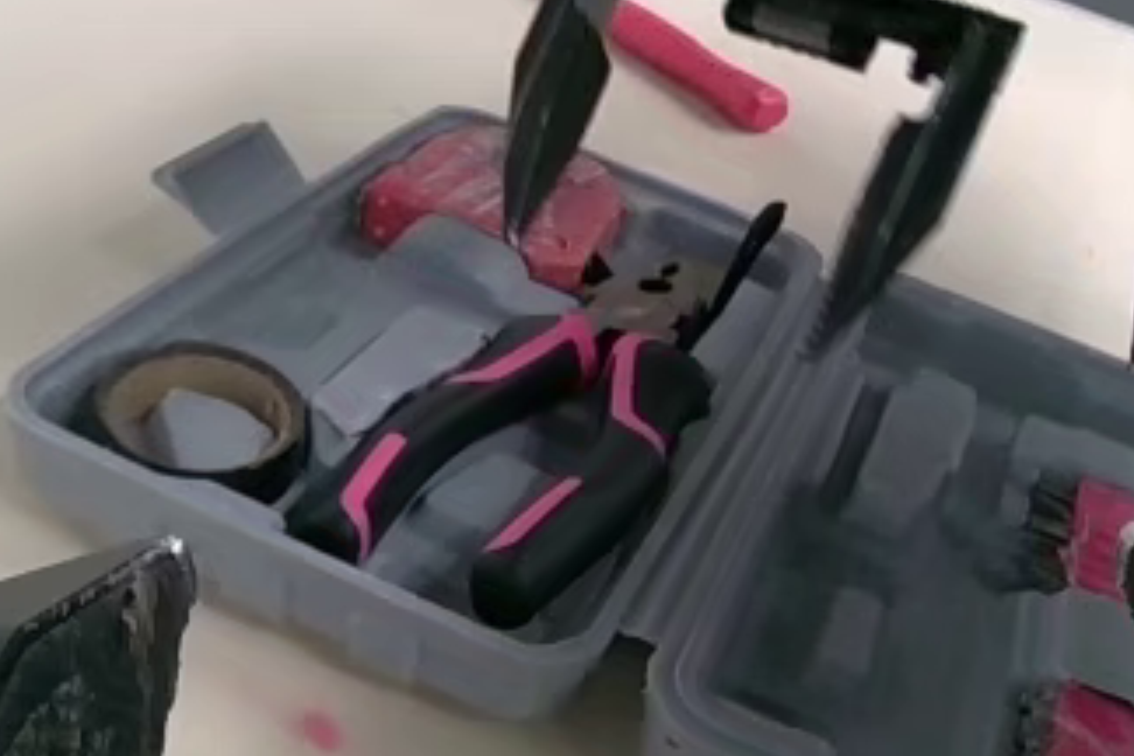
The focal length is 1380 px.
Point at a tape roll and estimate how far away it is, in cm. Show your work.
Location: (190, 369)
Opposite edges: (100, 383), (305, 442)
Size in the image = √((305 - 100)² + (442 - 383)²) = 213 px
Actual size ≈ 4.0 cm
Distance from the camera = focal length × actual size / size in the image = 1380 × 4.0 / 213 = 25.9 cm
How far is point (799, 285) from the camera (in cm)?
35.9
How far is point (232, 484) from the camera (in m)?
0.249
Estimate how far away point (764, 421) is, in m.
0.304
